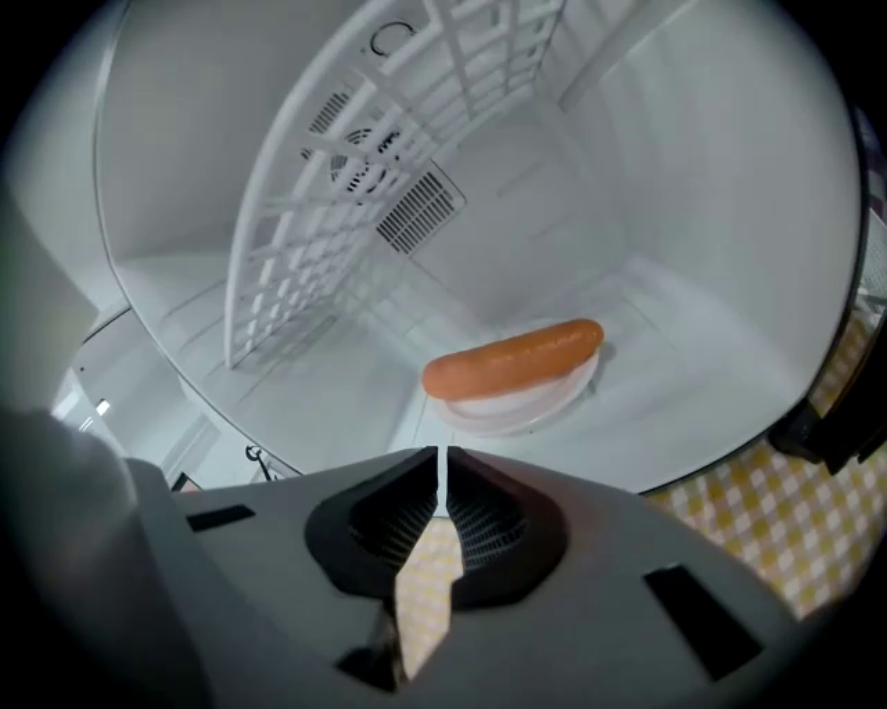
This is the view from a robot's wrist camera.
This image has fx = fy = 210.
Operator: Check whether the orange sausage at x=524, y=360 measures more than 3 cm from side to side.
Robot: Yes
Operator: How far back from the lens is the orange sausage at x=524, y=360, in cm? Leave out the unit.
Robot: 15.7
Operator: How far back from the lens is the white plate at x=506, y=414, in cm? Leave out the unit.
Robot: 15.6
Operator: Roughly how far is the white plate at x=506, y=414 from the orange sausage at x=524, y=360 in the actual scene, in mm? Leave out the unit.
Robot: 44
